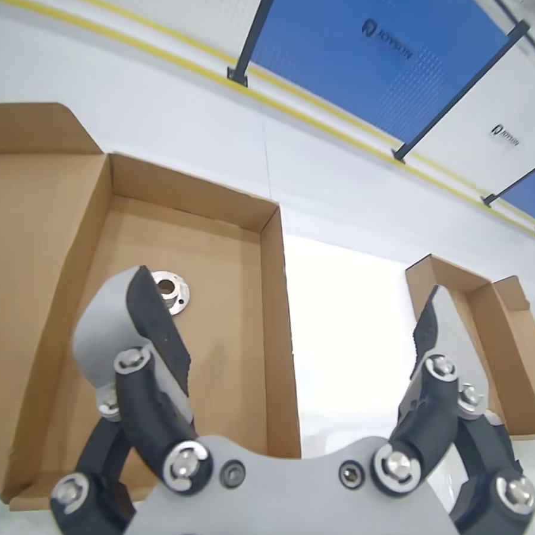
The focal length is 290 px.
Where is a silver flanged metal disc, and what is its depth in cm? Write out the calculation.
Position in the image: (173, 288)
Edge pixels: (165, 271), (183, 309)
Span in the image = sqrt((183 - 165)^2 + (309 - 271)^2) = 42 px
True span: about 5.1 cm
Depth = focal length * true span / span in the image = 290 * 5.1 / 42 = 35.2 cm
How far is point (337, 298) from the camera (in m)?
0.490
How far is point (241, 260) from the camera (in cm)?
41.9
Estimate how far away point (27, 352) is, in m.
0.200
